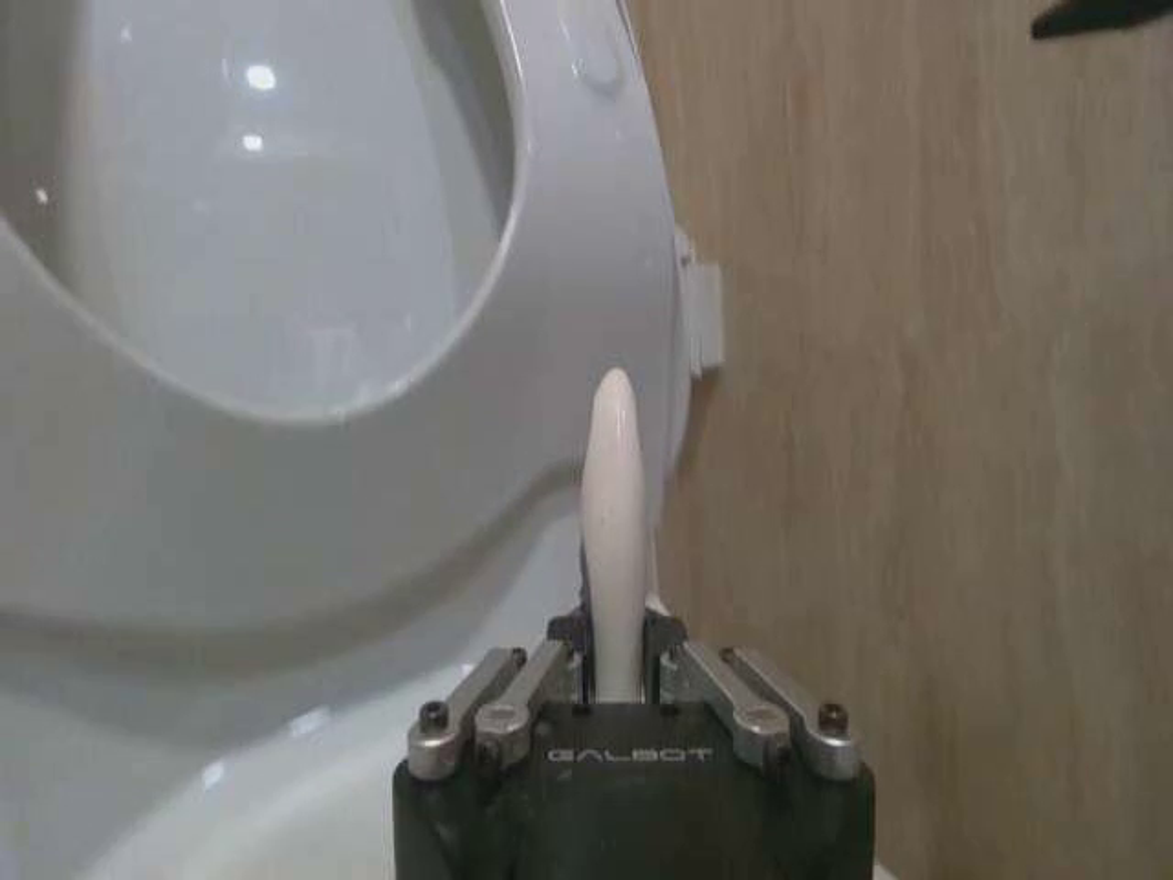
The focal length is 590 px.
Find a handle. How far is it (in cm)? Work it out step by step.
Location: (614, 532)
Endpoints: (583, 538), (647, 533)
Apparent span = √((647 - 583)² + (538 - 533)²) = 64 px
Physical span ≈ 2.0 cm
Depth = focal length · physical span / apparent span = 590 · 2.0 / 64 = 18.4 cm
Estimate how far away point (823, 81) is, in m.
0.56
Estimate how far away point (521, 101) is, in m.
0.28
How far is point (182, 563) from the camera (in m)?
0.20
